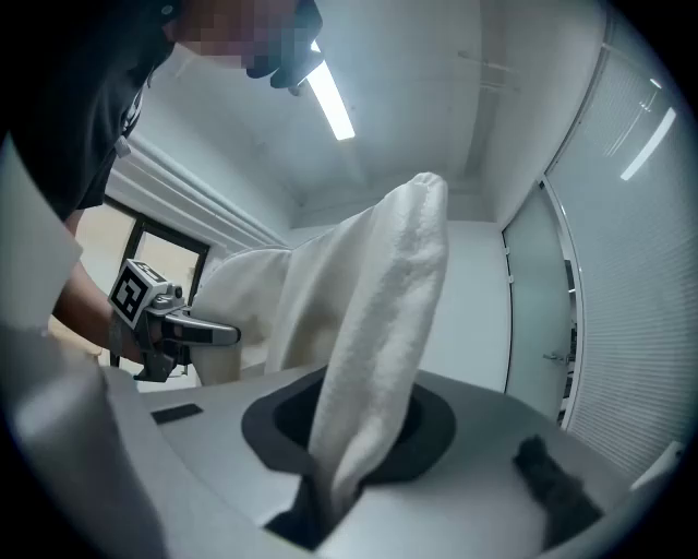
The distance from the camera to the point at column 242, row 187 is 1.88 m.
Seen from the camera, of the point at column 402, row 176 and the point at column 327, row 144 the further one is the point at column 402, row 176.
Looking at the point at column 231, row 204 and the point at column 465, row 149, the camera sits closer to the point at column 231, row 204.
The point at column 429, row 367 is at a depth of 1.61 m.
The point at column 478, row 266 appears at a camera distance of 1.68 m.
